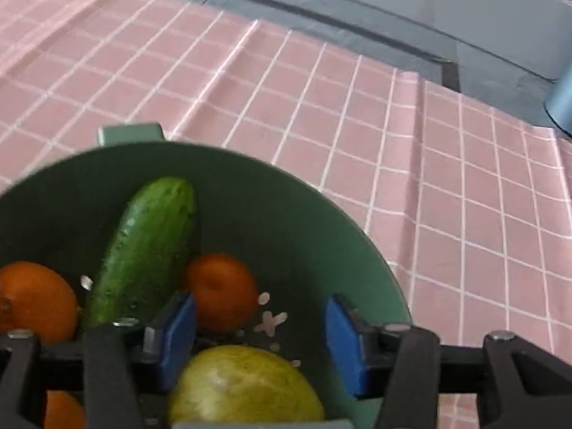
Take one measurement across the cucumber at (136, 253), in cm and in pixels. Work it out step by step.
Real span ≈ 3.6 cm
Endpoints: (110, 241), (183, 276)
Span in pixels = sqrt((183 - 110)^2 + (276 - 241)^2) = 81 px
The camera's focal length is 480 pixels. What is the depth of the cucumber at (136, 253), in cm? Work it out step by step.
Distance from the camera = focal length * real span / span in pixels = 480 * 3.6 / 81 = 21.3 cm
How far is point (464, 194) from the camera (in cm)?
36.8
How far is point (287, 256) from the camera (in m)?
0.24
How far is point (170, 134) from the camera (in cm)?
34.8
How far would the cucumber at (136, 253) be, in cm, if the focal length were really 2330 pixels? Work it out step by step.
Distance from the camera = focal length * real span / span in pixels = 2330 * 3.6 / 81 = 103.6 cm
